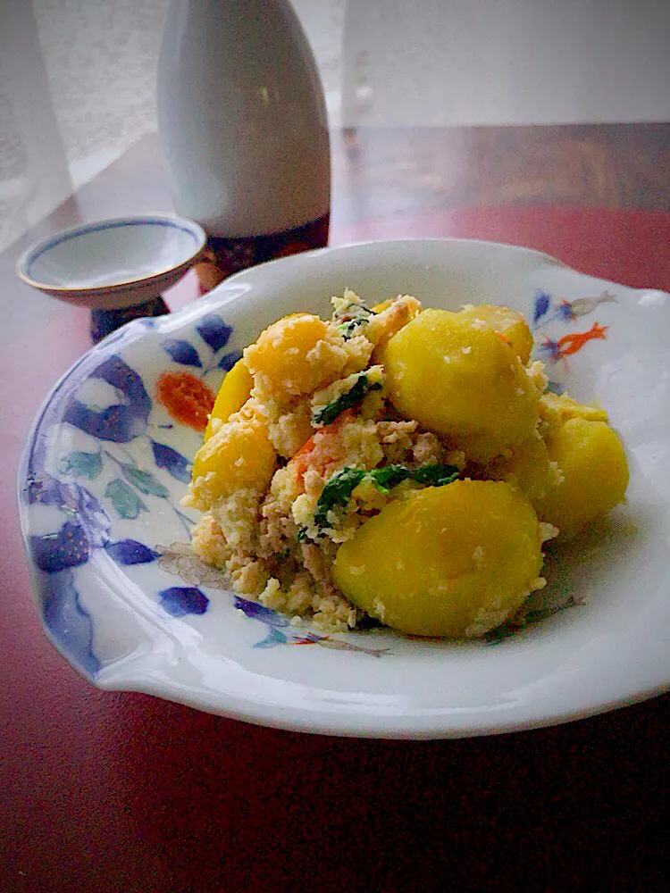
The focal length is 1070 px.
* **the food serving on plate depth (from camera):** 0.264 meters
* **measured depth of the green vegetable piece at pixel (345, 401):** 0.276 meters
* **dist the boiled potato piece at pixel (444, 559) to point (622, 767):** 0.063 meters
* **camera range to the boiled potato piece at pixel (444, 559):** 0.250 meters
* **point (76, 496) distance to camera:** 0.282 meters
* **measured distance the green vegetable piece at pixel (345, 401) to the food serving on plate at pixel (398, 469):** 0.024 meters
